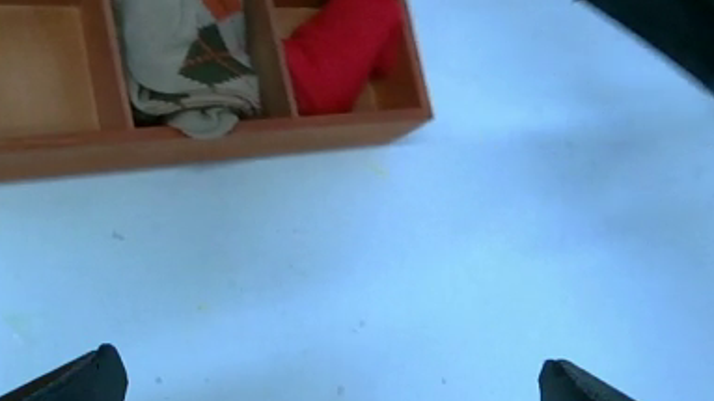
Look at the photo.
Which side should I shove the tan argyle sock seen at (189, 41) from, left or right, so it slides out of the frame across the more distant side edge?
left
Is the tan argyle sock seen at (189, 41)'s pixel column index in the image higher than the red sock seen at (342, 41)'s?
no
Which half of the photo would you search to find the part of the wooden tray seen at (99, 159), right or left?
left
